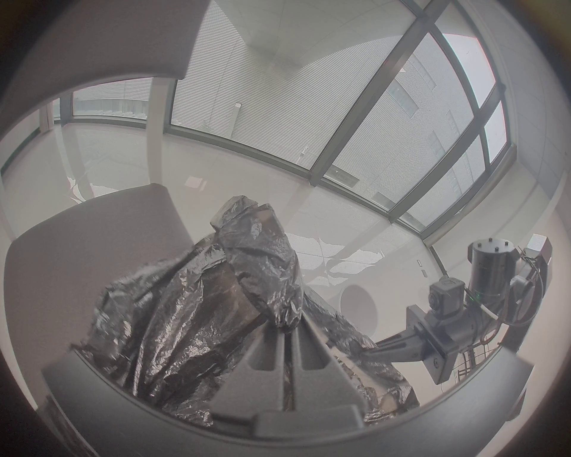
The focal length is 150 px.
What is the depth value of pixel (221, 121) (m)? Format: JSON
Answer: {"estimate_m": 1.02}
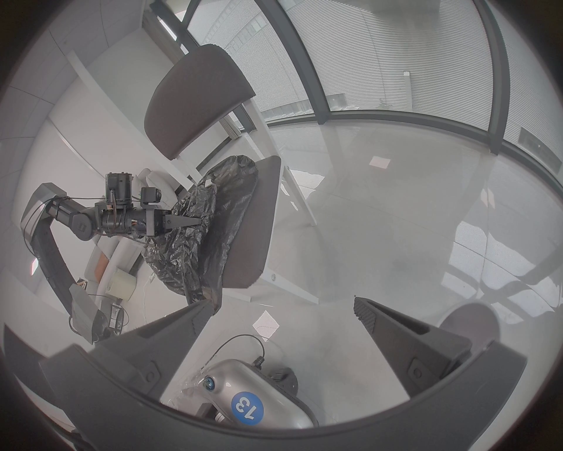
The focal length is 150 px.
What is the depth value of pixel (249, 318) (m)? Format: JSON
Answer: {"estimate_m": 0.63}
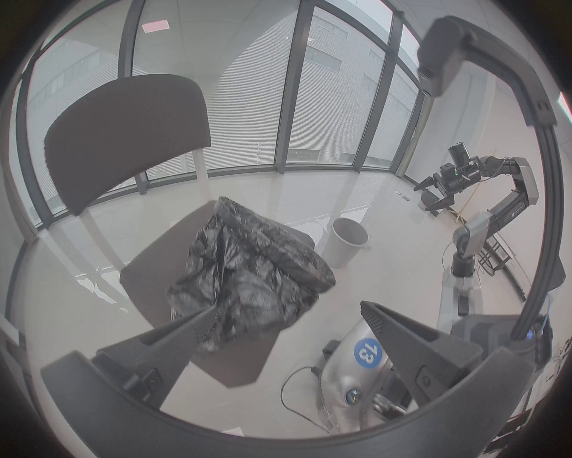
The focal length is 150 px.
What is the depth value of pixel (190, 172) (m)? Format: JSON
Answer: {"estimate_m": 1.33}
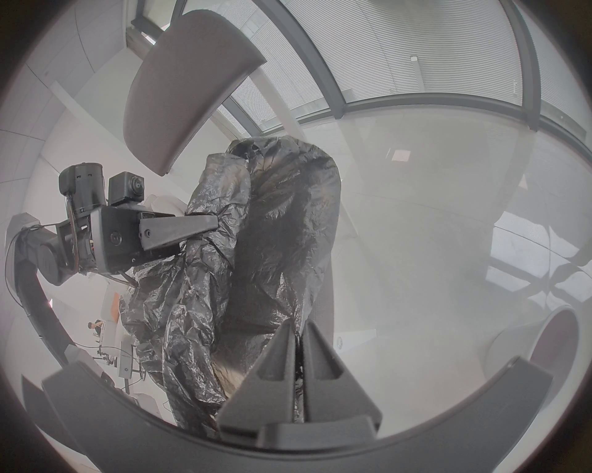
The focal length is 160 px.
What is the depth value of pixel (195, 149) (m)? Format: JSON
Answer: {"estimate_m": 1.95}
